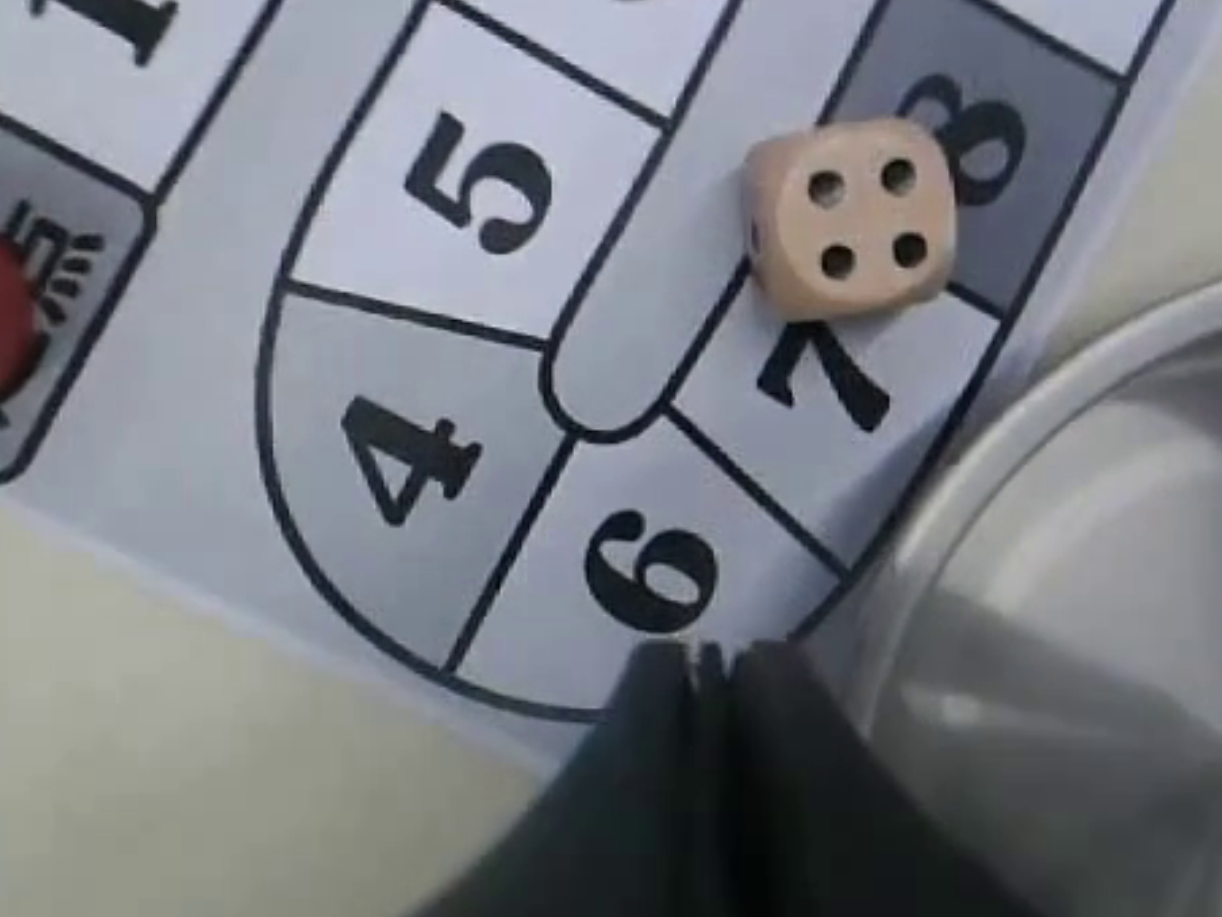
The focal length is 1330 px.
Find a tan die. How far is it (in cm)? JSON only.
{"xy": [847, 204], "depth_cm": 20.2}
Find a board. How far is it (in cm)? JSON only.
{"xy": [355, 155], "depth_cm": 22.1}
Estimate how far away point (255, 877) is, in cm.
22.6
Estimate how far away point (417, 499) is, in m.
0.225
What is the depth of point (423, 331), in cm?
22.4
